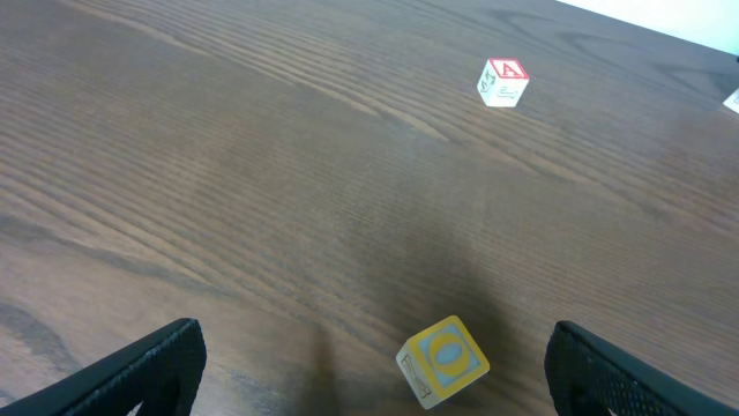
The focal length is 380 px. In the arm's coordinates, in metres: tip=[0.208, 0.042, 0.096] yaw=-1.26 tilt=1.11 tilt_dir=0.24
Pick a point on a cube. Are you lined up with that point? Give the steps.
Cube: pixel (442, 362)
Where the gripper would land if lowered vertically: (337, 411)
Gap right in the image ≈ 0.044 m
Gap up in the image ≈ 0.017 m
Image right, in the arm's axes = (cos(yaw), sin(yaw)) = (cos(-1.26), sin(-1.26)) = (0.306, -0.952)
Image up, in the arm's axes = (-sin(yaw), cos(yaw)) = (0.952, 0.306)
Move = gap right · image right + gap up · image up = 0.044 · (0.306, -0.952) + 0.017 · (0.952, 0.306) = (0.030, -0.037) m
Goal = tip + move = (0.208, 0.042) + (0.030, -0.037) = (0.238, 0.005) m
Length of the move = √(0.030² + (-0.037)²) = 0.048 m
Lined up (within 0.02 m)? 0.048 ≥ 0.02, so no
